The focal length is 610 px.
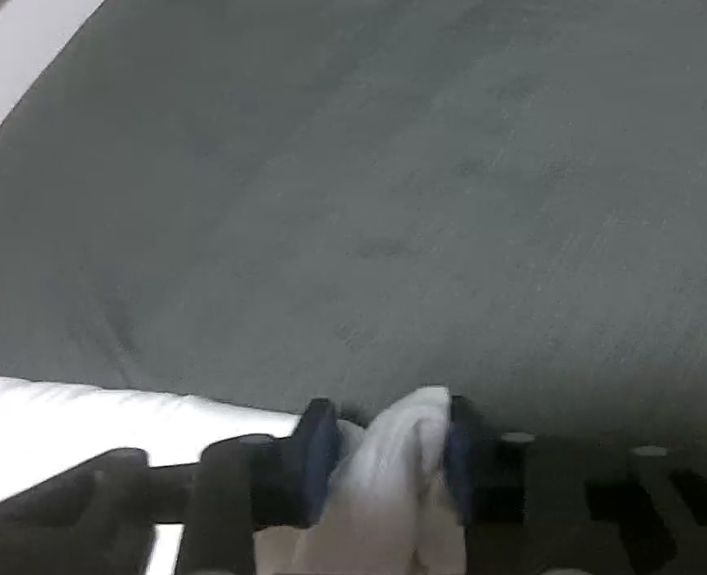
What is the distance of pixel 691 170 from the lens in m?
0.160

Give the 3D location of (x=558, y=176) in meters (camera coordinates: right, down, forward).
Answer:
(0.066, -0.036, 0.185)

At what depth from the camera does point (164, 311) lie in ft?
0.841

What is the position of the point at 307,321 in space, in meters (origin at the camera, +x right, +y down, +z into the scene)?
(-0.016, 0.012, 0.210)

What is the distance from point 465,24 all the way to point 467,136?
7.4 centimetres

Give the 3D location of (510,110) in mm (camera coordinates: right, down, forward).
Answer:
(57, -65, 211)

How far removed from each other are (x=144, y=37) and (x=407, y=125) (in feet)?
1.186

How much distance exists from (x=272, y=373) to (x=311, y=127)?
0.393 feet

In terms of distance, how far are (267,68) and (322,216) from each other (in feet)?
0.447

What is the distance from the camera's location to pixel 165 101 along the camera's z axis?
0.375m

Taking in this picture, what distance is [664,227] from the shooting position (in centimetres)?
15.7

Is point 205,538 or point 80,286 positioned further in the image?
point 80,286

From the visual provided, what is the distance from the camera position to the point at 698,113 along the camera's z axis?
0.167m

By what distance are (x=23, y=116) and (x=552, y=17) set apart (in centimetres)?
58.2

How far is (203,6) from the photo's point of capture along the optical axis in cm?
44.5

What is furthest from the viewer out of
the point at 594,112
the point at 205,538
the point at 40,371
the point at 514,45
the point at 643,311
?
the point at 40,371

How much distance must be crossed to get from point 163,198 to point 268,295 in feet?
0.384

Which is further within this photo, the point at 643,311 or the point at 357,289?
the point at 357,289

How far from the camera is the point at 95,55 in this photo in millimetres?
545

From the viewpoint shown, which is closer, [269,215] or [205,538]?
[205,538]

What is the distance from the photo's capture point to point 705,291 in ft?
0.464

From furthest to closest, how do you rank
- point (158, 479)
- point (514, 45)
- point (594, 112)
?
point (514, 45) > point (594, 112) > point (158, 479)

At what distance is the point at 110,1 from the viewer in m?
0.659
